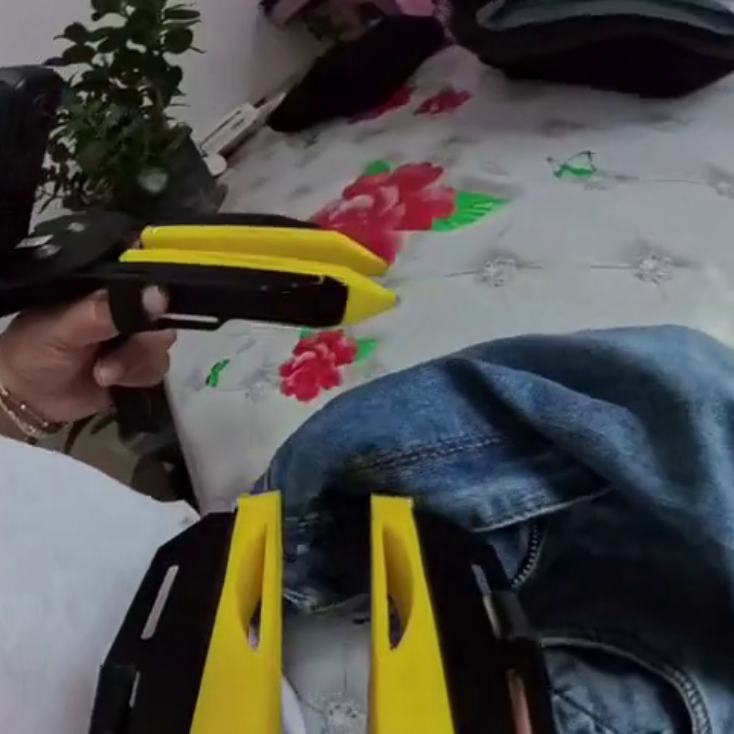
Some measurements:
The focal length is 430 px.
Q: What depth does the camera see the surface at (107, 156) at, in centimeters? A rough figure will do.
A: 53 cm
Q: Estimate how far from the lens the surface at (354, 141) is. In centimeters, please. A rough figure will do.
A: 66 cm
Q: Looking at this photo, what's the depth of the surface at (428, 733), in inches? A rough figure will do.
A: 2 in
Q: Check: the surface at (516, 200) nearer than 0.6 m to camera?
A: yes
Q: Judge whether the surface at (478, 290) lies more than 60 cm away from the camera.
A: no
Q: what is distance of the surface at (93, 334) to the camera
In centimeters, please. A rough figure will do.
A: 16 cm
